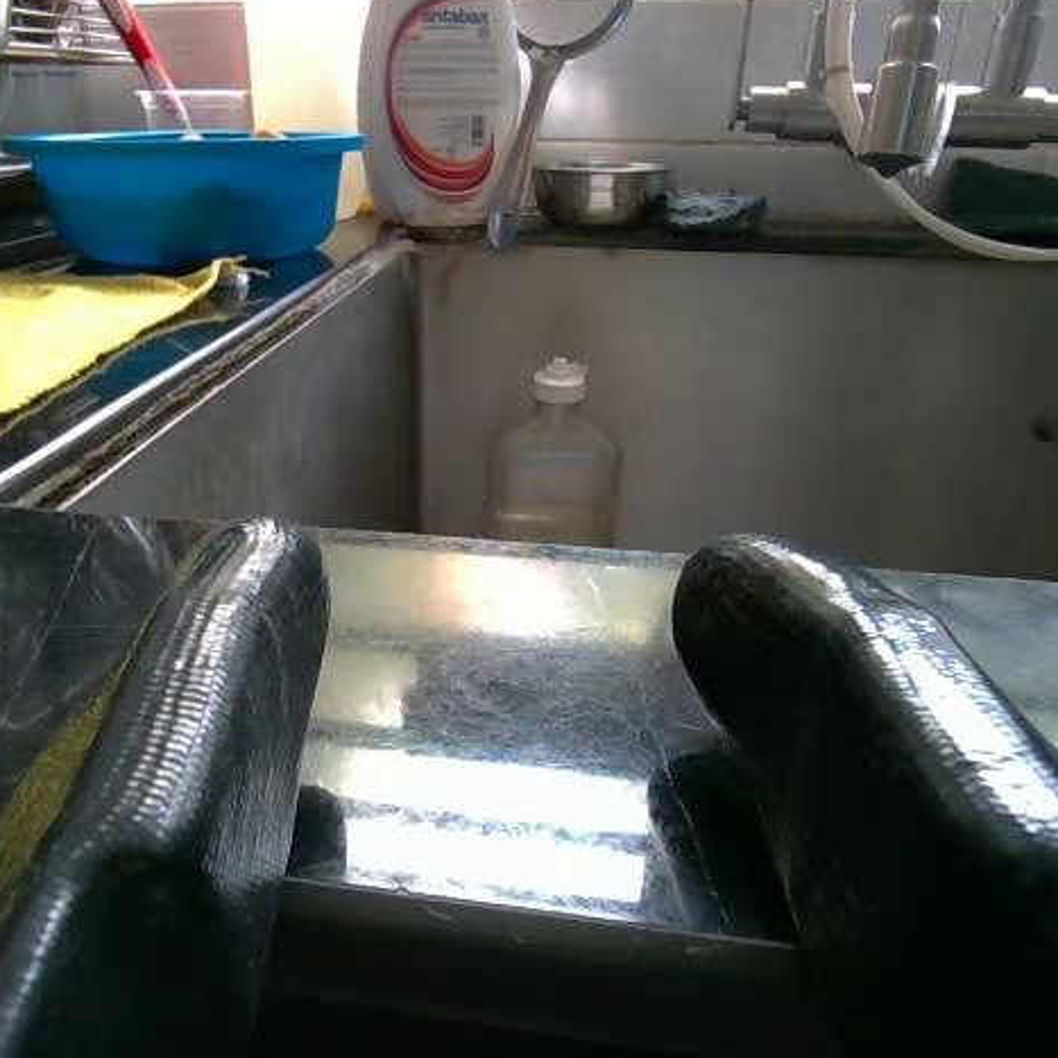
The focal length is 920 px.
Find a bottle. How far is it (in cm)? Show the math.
Pixel: (553, 467)
Edges: (494, 447), (616, 454)
Size in the image = √((616 - 494)² + (454 - 447)²) = 122 px
Real size ≈ 7.2 cm
Distance = focal length × real size / size in the image = 920 × 7.2 / 122 = 54.3 cm
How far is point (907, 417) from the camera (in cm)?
55.0
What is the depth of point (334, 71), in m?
0.535
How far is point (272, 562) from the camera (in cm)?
9.4
